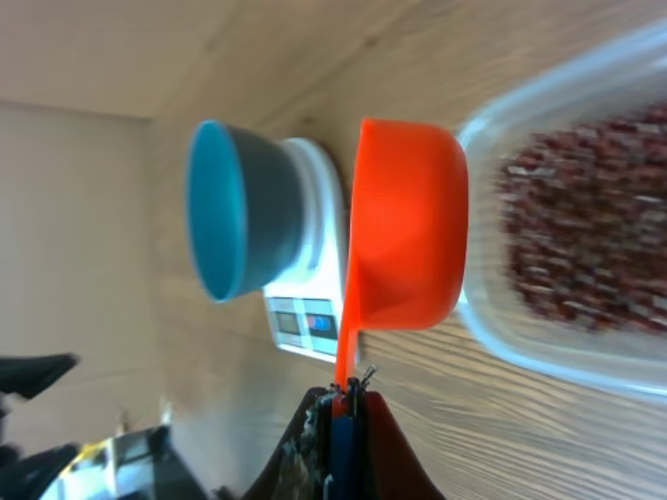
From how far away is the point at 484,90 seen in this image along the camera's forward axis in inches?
10.94

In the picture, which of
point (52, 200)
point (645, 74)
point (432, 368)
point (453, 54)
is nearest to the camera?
point (645, 74)

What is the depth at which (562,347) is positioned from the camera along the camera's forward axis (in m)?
0.181

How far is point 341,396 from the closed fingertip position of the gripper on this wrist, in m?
0.013

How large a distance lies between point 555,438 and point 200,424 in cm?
78.2

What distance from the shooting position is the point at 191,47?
73.8 cm

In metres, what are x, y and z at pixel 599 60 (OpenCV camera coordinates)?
(0.094, -0.067, 0.152)

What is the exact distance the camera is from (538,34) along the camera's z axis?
0.244 metres

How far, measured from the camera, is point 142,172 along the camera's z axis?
1.126m

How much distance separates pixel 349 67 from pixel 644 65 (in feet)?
0.944

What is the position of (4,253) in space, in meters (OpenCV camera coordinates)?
(-0.694, 0.007, 0.983)

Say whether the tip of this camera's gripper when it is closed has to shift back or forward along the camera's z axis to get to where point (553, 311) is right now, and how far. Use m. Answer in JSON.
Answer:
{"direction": "forward", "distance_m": 0.110}

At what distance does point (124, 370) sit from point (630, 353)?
45.42 inches

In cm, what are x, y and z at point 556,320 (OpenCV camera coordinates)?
(10.4, 3.3, 20.4)

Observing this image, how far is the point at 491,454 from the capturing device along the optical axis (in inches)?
11.49

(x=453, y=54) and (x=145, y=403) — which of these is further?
(x=145, y=403)

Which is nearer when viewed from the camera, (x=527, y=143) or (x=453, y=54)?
(x=527, y=143)

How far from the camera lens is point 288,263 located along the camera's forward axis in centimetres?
41.1

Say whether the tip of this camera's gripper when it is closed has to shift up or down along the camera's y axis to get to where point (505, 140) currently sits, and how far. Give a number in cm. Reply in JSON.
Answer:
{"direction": "up", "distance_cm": 8.4}

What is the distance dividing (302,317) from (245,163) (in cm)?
17.6

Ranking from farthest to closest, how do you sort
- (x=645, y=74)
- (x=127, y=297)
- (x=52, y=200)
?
1. (x=127, y=297)
2. (x=52, y=200)
3. (x=645, y=74)

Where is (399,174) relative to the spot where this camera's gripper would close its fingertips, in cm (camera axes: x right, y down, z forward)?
(1.1, -5.3, 1.4)

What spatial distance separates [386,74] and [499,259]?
0.667 ft

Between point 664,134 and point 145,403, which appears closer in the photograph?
point 664,134

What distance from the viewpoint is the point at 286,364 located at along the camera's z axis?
21.48 inches

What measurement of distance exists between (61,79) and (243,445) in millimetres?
726

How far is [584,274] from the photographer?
19.5 centimetres
